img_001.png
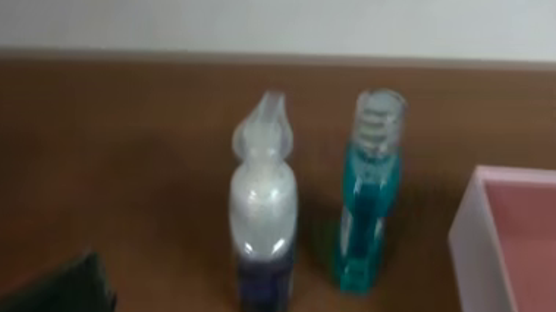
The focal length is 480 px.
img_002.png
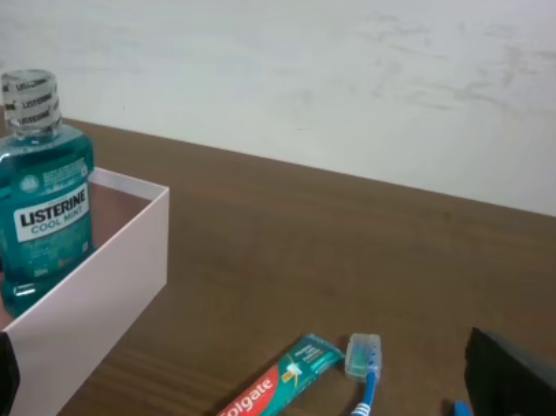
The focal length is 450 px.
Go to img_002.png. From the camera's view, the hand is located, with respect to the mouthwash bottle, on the right.
